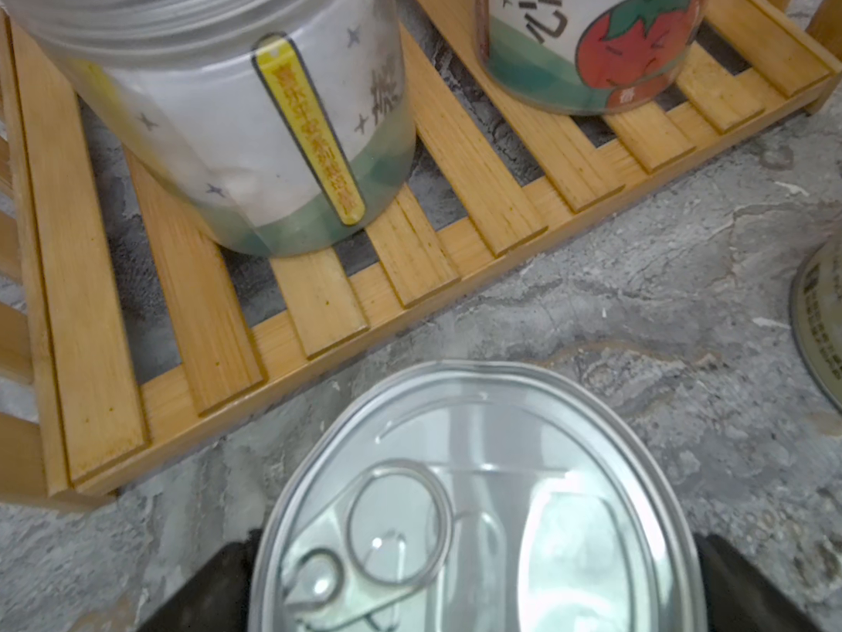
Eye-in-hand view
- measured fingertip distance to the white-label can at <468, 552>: 1.1 centimeters.
